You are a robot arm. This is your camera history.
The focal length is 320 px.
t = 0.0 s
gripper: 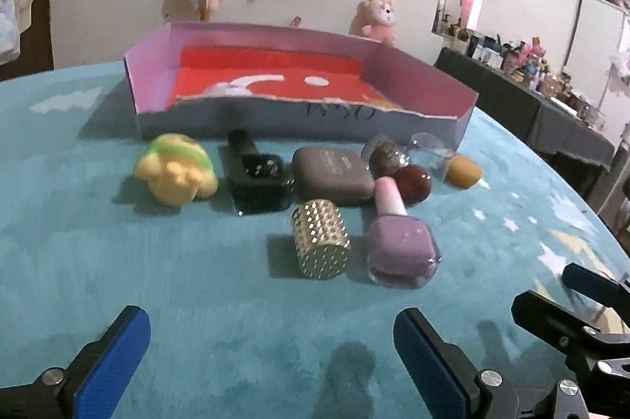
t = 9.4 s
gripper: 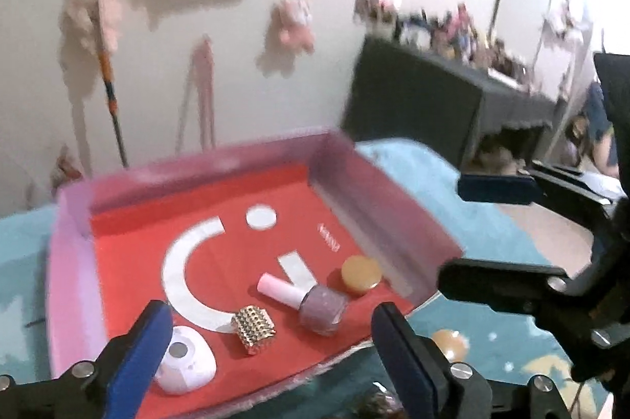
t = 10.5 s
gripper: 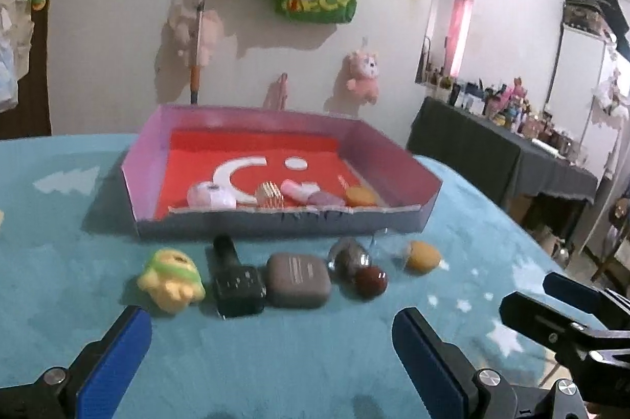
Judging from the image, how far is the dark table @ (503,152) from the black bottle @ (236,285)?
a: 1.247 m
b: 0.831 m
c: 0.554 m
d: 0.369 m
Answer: a
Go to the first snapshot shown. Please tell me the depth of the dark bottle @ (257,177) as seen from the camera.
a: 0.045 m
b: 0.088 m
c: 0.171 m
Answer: c
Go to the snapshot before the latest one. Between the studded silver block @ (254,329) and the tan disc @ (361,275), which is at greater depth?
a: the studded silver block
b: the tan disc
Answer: b
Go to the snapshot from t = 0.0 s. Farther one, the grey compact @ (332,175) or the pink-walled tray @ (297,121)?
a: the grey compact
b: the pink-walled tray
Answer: b
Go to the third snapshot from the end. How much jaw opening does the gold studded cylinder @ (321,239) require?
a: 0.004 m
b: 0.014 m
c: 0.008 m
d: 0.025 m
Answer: d
